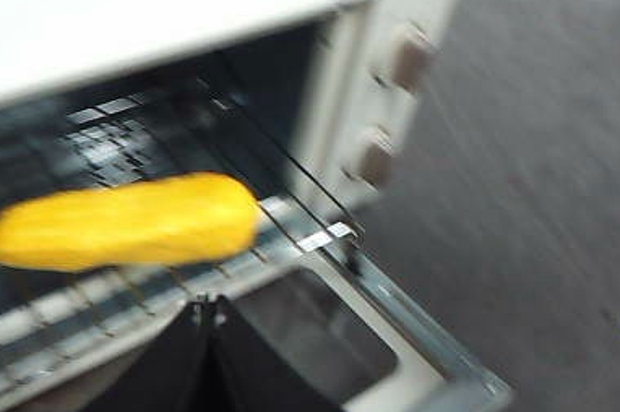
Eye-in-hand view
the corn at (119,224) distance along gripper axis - 22 centimeters
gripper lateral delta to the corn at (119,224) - left: 4 centimeters
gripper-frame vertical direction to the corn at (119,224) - down
